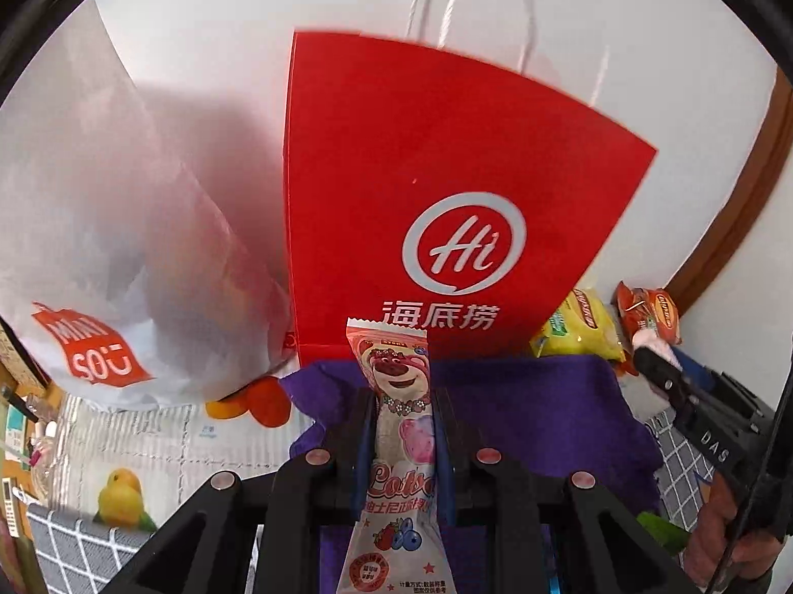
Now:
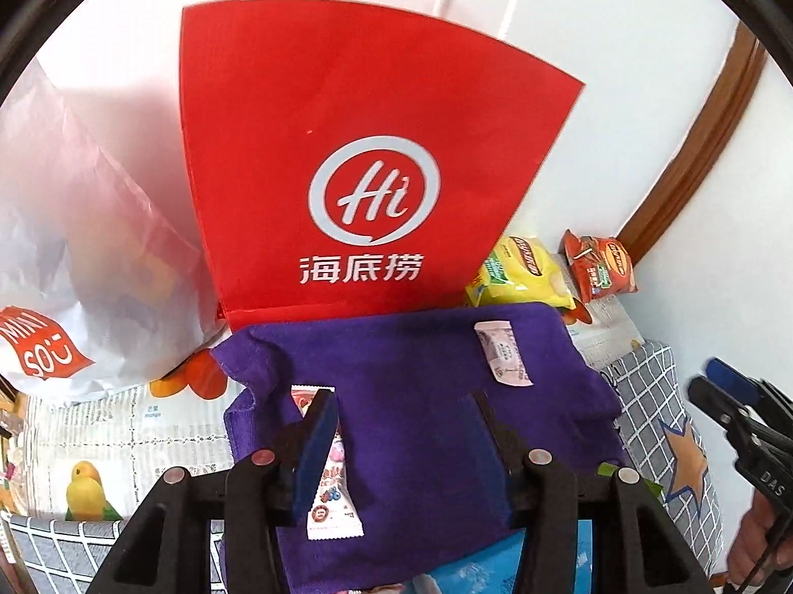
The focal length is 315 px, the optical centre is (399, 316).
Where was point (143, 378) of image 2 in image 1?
[201, 398]
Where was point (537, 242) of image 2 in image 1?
[593, 294]
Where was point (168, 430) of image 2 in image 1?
[222, 452]
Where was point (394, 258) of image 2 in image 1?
[473, 308]
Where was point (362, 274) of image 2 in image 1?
[440, 321]
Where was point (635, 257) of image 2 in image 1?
[681, 309]
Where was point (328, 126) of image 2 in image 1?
[432, 178]
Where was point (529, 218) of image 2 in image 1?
hidden
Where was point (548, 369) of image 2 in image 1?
[597, 418]
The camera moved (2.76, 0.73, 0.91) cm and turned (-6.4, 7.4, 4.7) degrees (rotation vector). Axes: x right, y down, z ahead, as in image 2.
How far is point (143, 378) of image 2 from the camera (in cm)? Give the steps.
Match in image 1: (201, 398)
Lens distortion: too large to triangulate
Depth by eye ≈ 19.8 cm
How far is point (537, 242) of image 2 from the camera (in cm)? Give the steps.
Match in image 1: (593, 294)
Lens distortion: too large to triangulate
Depth by eye ≈ 41.5 cm
